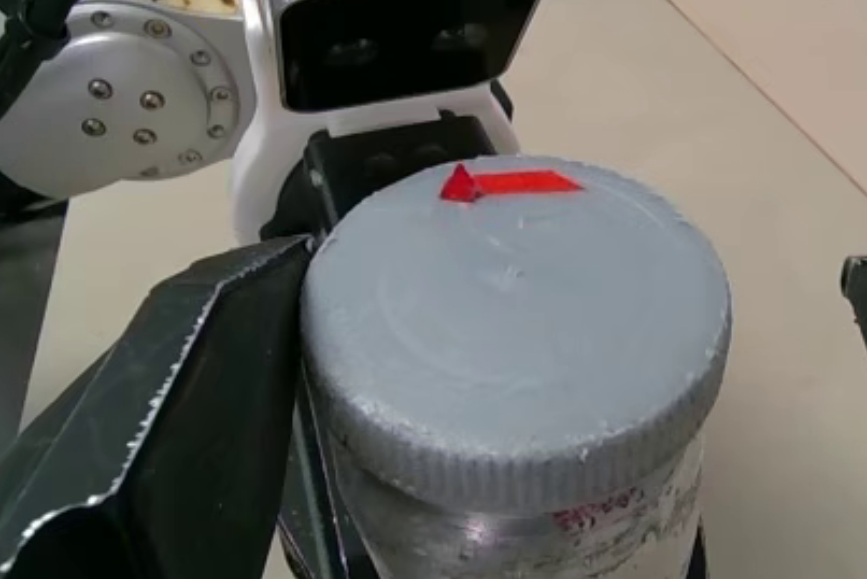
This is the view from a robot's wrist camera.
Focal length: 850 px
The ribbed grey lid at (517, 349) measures 4.4 centimeters across.
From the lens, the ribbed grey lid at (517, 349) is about 8.4 centimeters away.
